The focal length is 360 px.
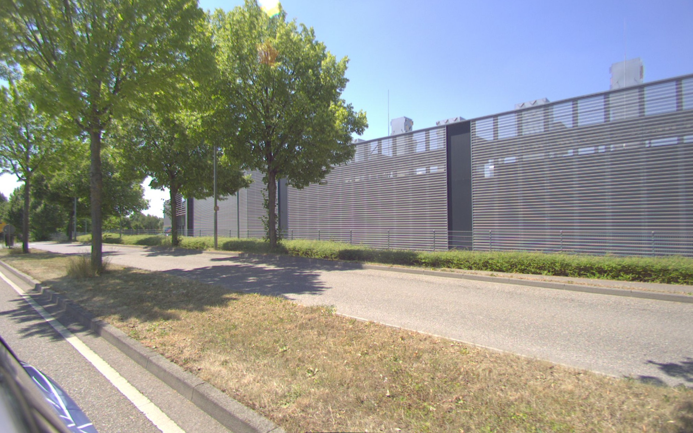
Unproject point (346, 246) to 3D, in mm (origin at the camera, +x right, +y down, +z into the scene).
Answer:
(286, 1557, 18088)

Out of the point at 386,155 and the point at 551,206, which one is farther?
the point at 386,155

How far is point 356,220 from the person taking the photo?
1047 inches

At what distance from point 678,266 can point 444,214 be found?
42.6ft

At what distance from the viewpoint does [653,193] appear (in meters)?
15.3

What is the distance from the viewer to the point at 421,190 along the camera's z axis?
22.9 meters

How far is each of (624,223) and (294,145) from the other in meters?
16.6

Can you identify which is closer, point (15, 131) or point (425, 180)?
point (15, 131)

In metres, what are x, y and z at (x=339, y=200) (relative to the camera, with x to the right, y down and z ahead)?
(-0.16, -1.09, 27.66)

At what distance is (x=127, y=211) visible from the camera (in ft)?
109

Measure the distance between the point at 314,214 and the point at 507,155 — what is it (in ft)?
50.6

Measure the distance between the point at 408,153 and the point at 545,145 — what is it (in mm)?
8069

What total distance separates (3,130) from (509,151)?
24.4m

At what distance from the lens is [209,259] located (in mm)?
13055

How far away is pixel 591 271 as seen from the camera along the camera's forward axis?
10.3 m

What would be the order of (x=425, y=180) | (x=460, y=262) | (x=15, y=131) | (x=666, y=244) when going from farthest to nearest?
(x=425, y=180) → (x=15, y=131) → (x=666, y=244) → (x=460, y=262)

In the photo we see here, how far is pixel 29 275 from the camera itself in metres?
9.41

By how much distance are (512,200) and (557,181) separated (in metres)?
2.28

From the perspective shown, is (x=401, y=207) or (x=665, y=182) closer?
(x=665, y=182)

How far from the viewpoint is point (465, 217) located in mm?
21028

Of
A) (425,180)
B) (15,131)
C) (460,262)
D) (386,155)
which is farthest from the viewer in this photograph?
(386,155)

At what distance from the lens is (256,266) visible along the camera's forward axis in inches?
433

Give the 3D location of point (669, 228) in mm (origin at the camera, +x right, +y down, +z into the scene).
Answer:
(13667, 553, 14977)
